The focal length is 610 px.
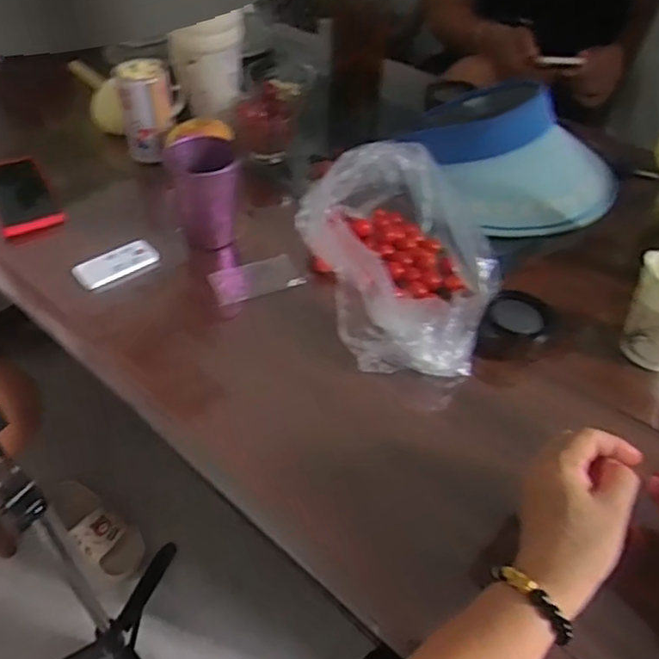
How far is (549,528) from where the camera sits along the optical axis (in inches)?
15.70

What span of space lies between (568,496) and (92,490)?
3.812 feet

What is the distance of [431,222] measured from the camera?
0.70m

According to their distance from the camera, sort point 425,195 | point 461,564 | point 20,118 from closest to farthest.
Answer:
point 461,564 → point 425,195 → point 20,118

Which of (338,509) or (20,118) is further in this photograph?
(20,118)

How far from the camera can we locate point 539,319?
1.979ft

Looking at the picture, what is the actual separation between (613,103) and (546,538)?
0.94 metres

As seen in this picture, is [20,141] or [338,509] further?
[20,141]

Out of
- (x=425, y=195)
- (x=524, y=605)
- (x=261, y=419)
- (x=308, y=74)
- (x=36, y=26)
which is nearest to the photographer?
(x=524, y=605)

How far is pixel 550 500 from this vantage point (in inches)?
15.96

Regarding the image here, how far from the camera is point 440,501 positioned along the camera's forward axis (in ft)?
1.66

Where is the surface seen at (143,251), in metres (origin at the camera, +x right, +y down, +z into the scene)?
(-0.211, -0.088, 0.677)

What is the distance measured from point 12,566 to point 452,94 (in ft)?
3.65

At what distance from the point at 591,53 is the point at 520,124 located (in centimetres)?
35.4

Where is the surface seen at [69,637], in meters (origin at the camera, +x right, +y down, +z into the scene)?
(-0.468, 0.555, 1.039)

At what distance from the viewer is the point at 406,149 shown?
681 mm

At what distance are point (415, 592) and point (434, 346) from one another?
0.20 m

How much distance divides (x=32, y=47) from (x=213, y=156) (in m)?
0.74

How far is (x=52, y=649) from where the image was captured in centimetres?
102.8

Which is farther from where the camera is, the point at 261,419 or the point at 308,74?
the point at 308,74

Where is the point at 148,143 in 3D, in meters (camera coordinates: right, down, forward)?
(-0.240, -0.246, 0.798)

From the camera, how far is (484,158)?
812 millimetres

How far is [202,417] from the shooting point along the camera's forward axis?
57.2 centimetres
